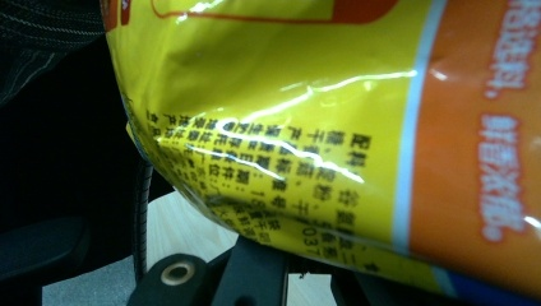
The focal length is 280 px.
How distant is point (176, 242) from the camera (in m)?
0.290

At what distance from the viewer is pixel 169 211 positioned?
35.1 cm

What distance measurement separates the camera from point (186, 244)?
11.21 inches

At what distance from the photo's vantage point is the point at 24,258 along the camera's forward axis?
0.770 ft

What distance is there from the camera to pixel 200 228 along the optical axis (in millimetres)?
304

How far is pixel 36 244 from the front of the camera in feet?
0.823

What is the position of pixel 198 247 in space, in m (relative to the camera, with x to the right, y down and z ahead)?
(-0.071, 0.095, 0.275)

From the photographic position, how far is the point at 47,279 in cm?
23.7

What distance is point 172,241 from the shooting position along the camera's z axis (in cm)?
29.4

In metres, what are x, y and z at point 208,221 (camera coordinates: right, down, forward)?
(-0.070, 0.078, 0.314)

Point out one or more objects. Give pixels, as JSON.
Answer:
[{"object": "bag", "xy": [306, 96]}]
